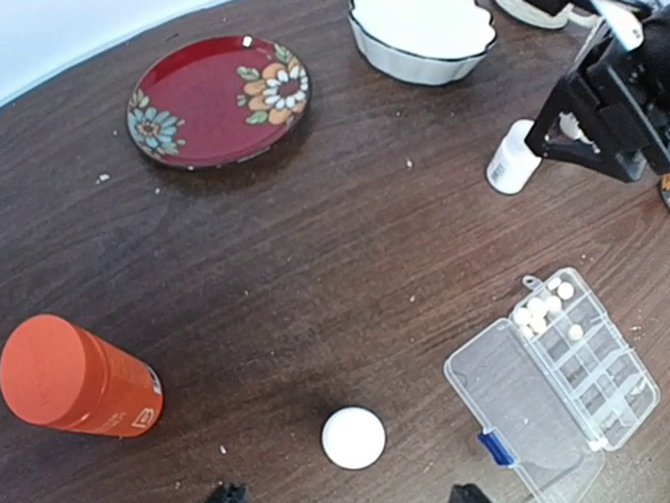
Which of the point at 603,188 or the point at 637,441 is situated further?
the point at 603,188

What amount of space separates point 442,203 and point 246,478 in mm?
241

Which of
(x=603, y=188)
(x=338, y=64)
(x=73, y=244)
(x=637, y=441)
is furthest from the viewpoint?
(x=338, y=64)

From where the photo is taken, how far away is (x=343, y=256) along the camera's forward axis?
313mm

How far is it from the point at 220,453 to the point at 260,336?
0.265 ft

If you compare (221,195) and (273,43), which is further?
(273,43)

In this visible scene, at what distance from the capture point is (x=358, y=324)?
11.54 inches

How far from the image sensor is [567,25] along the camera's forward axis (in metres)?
0.454

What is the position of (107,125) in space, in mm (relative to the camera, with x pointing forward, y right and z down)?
(362, -207, -117)

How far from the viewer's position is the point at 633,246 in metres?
0.327

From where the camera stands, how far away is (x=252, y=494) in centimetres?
24.4

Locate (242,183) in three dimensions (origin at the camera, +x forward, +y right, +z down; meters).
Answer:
(0.336, -0.071, -0.053)

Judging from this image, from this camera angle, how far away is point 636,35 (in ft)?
0.524

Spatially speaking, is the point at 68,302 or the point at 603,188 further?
the point at 603,188

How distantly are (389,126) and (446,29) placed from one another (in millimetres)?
142

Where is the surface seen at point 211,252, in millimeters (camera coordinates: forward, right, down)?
(312, -89, 0)

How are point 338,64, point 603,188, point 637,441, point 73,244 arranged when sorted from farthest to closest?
point 338,64 > point 603,188 > point 73,244 > point 637,441

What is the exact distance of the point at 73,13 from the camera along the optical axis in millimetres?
374

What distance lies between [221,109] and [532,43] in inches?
13.54

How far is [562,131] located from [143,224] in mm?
300

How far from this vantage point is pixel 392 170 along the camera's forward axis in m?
0.346

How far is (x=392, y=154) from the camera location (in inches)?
13.88

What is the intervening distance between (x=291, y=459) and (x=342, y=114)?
0.273m
